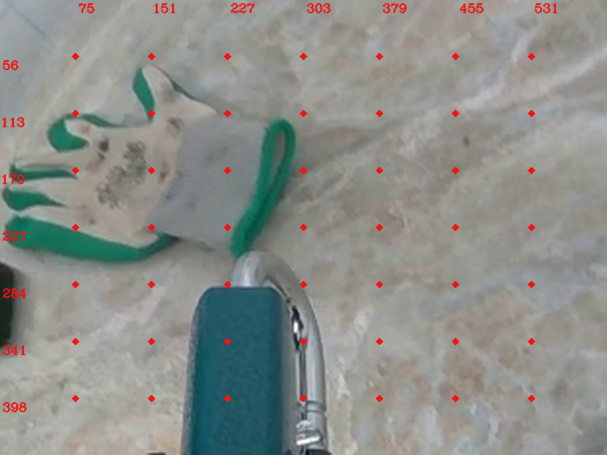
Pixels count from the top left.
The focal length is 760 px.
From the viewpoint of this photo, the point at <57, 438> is 35.1 cm away.
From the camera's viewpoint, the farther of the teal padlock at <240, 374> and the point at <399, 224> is the point at <399, 224>.
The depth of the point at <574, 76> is 30.8 cm.
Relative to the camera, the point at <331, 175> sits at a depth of 35.0 cm.
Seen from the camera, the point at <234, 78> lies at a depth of 43.6 cm.
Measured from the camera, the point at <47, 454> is 34.8 cm away.
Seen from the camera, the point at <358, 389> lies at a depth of 28.1 cm.
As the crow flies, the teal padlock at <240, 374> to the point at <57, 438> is 29.5 cm.
